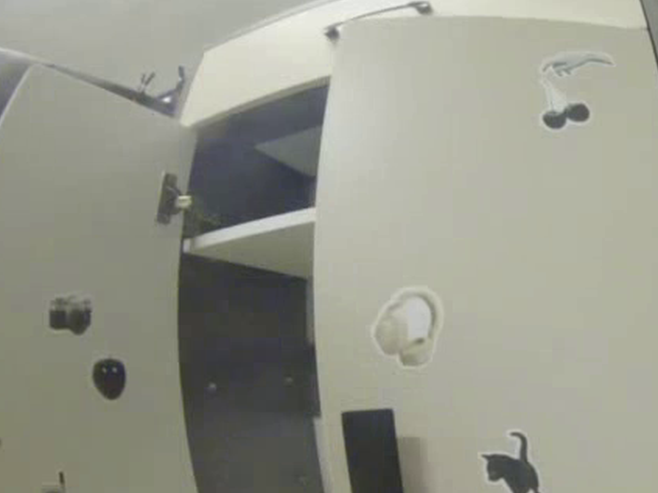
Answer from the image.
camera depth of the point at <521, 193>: 294 millimetres
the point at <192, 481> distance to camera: 481 millimetres
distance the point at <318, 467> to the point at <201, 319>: 343 millimetres
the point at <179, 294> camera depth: 542 millimetres
